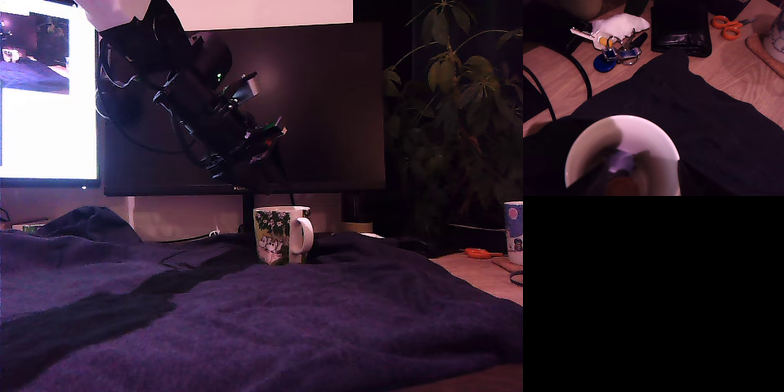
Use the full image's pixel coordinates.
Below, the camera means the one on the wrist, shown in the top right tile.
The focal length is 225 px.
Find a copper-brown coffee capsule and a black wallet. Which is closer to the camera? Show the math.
Copper-brown coffee capsule: pixel (621, 195), depth ≈ 21.6 cm
Black wallet: pixel (679, 25), depth ≈ 32.7 cm
Depths: 21.6 < 32.7
Answer: copper-brown coffee capsule
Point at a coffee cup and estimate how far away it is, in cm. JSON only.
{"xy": [641, 133], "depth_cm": 18.3}
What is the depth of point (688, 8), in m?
0.348
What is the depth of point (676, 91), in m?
0.258
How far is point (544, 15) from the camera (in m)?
0.313
